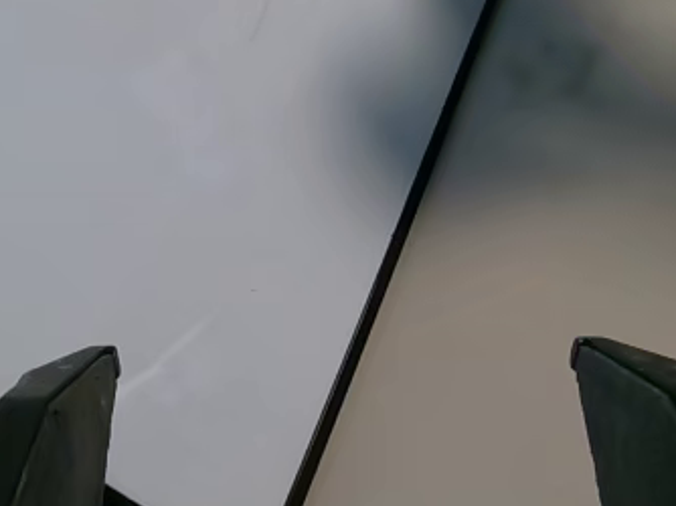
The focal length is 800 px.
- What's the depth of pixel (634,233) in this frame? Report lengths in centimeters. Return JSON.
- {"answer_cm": 11.9}
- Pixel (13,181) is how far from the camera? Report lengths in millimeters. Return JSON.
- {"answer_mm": 75}
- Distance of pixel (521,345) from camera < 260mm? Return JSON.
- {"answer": true}
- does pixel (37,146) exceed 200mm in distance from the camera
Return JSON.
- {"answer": false}
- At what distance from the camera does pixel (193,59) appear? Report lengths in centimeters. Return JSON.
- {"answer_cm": 9.6}
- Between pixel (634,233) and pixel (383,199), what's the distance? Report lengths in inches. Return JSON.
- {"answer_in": 1.5}
